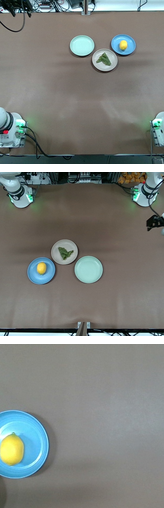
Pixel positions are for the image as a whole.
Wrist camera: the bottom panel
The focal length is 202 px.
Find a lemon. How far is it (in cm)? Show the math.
Pixel: (11, 449)
Edge pixels: (11, 434), (11, 465)
Size in the image = 465 - 434 = 31 px
Real size ≈ 8.7 cm
Depth = focal length · real size / size in the image = 202 · 8.7 / 31 = 56.7 cm
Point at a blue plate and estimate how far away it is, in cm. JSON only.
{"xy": [34, 432], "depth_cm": 59.4}
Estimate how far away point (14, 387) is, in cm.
58.8
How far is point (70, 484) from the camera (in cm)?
61.7
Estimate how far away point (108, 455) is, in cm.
61.2
